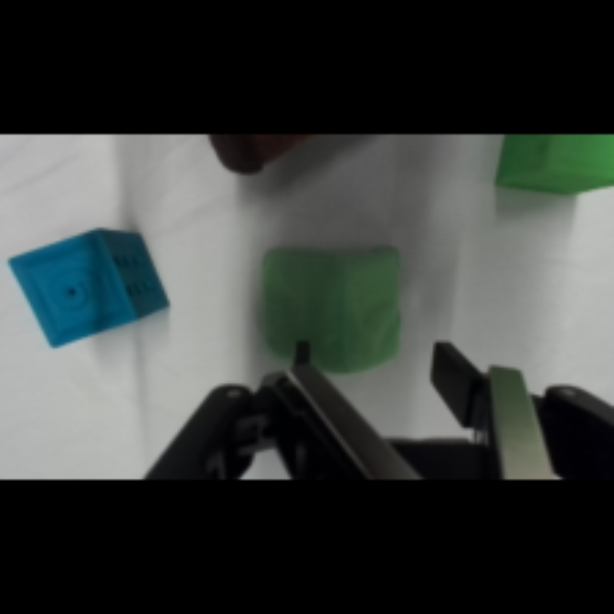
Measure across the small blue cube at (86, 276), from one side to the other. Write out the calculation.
Actual span ≈ 5.5 cm
Edges: (74, 239), (104, 330)
Span in pixels = √((104 − 74)² + (330 − 239)²) = 96 px
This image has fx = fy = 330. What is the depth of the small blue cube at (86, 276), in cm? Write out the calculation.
Depth = focal length × actual span / span in pixels = 330 × 5.5 / 96 = 18.9 cm
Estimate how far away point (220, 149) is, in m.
0.153
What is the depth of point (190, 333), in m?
0.253
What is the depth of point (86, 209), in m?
0.233
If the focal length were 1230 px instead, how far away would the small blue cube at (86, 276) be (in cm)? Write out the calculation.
Depth = focal length × actual span / span in pixels = 1230 × 5.5 / 96 = 70.5 cm
